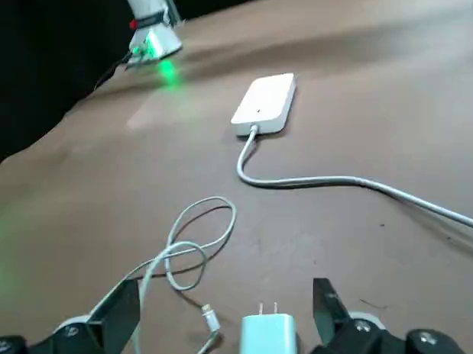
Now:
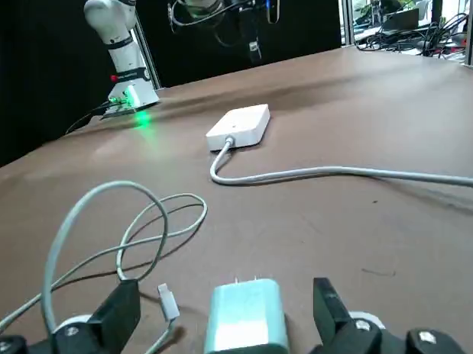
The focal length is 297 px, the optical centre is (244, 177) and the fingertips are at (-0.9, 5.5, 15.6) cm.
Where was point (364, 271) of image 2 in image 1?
[362, 301]
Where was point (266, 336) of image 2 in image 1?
out of view
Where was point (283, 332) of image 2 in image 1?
out of view
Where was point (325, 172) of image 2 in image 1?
[343, 181]
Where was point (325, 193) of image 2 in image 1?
[341, 208]
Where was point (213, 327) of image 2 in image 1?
out of view
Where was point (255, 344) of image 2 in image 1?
out of view
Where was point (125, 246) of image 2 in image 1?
[170, 255]
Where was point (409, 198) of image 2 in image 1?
[414, 224]
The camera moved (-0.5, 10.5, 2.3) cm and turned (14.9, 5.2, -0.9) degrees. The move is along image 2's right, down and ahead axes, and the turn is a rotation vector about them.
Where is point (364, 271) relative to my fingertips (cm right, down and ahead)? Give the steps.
Match in image 1: (362, 301)
Lens distortion: small
Corrected for the turn = (362, 301) rotated by (-14.9, -5.2, 0.9) degrees = (345, 401)
Parallax in y = 401 - 271 = 130 px
Pixels from centre = 401 - 177 = 224 px
Depth = (focal length * move down - pixels from centre * move ahead) / parallax = (297 * 10.5 - 224 * 2.3) / 130 = (3118.5 - 515.2) / 130 = 2603.3 / 130 = 20.0 cm
Right of the camera = (x - centre x) * depth / focal length = (364 - 244) * 20.0 / 297 = 8.1 cm
Down from the camera = (y - centre y) * depth / focal length = (271 - 177) * 20.0 / 297 = 6.3 cm
From the fingertips = (right, down, depth) - fingertips = (8.1, 6.3, 20.0) - (-0.9, 5.5, 15.6) = (9.0, 0.8, 4.4) cm
Is that point where the fingertips would close? no
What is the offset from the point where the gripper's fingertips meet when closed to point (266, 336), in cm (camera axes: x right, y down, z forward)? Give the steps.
Match in image 1: out of view, so can't triangulate
Estimated depth ~ 14.3 cm
Right of the camera = (x - centre x) * depth / focal length = (266 - 244) * 14.3 / 297 = 1.1 cm
Down from the camera = (y - centre y) * depth / focal length = (336 - 177) * 14.3 / 297 = 7.7 cm
From the fingertips = (right, down, depth) - fingertips = (1.1, 7.7, 14.3) - (-0.9, 5.5, 15.6) = (2.0, 2.2, -1.3) cm
Is that point where the fingertips would close? no
